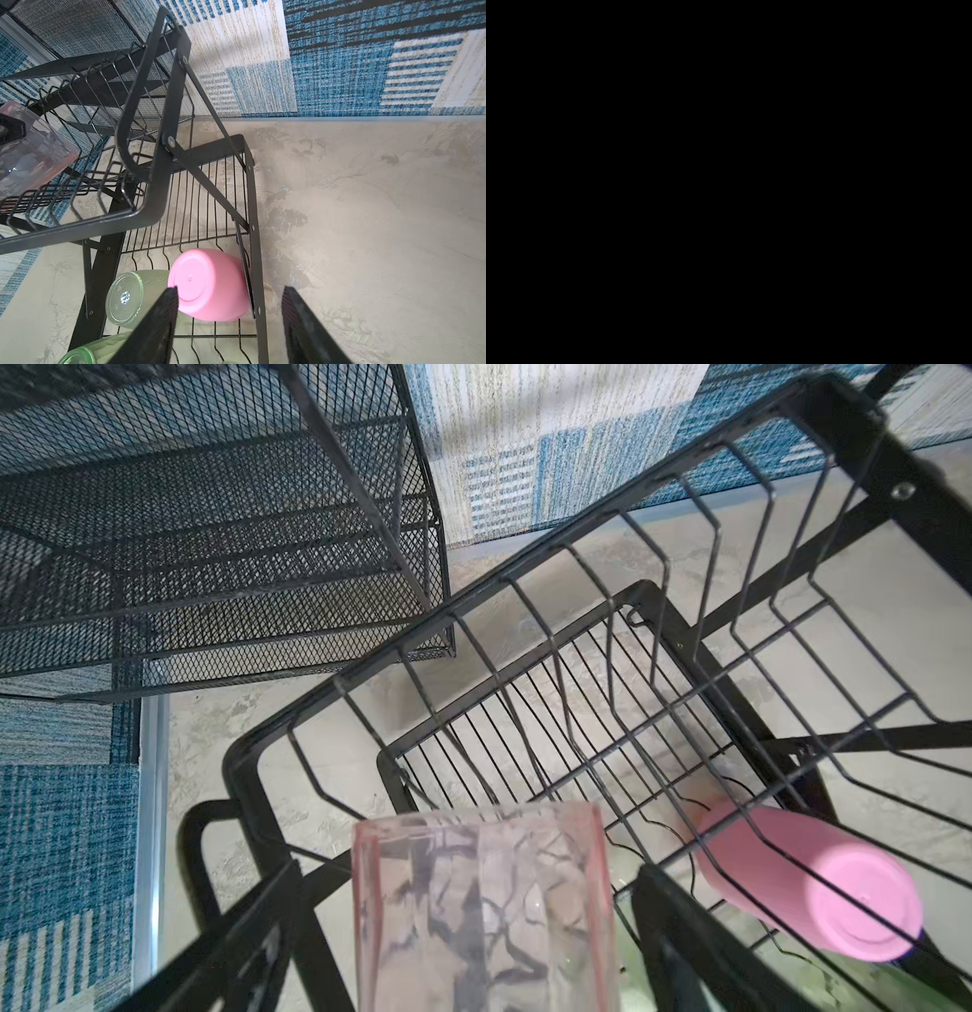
Q: Horizontal and vertical move so the jaws point at the translucent reddish-pink cup seen at x=16, y=157? Use inches.
A: left by 8.9, up by 0.4
Q: Given the gripper's current pointing direction, how far ahead of the fingertips is the translucent reddish-pink cup seen at x=16, y=157? Use inches.
A: 6.0
